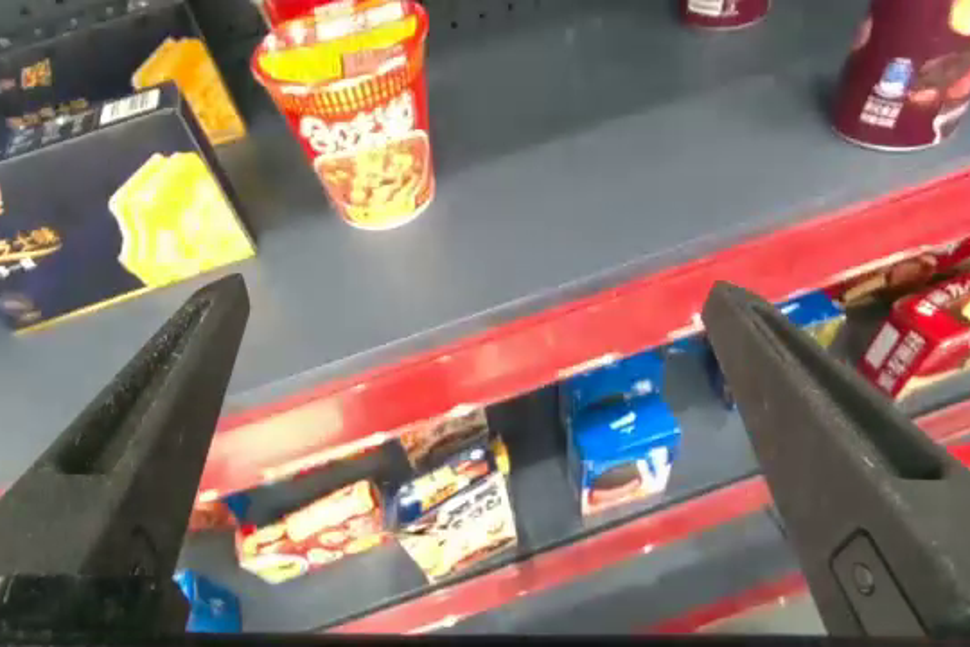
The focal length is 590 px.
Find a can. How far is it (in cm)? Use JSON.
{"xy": [340, 62], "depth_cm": 28.5}
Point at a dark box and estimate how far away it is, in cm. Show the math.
Pixel: (72, 214)
Edge pixels: (30, 129), (88, 307)
Apparent span = sqrt((88 - 30)**2 + (307 - 129)**2) = 187 px
Real span ~ 10.6 cm
Distance = focal length * real span / apparent span = 590 * 10.6 / 187 = 33.4 cm
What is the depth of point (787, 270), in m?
0.332
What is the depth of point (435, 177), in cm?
38.5
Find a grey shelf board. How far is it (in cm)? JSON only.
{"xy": [638, 146], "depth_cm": 37.4}
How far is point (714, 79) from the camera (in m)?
0.404
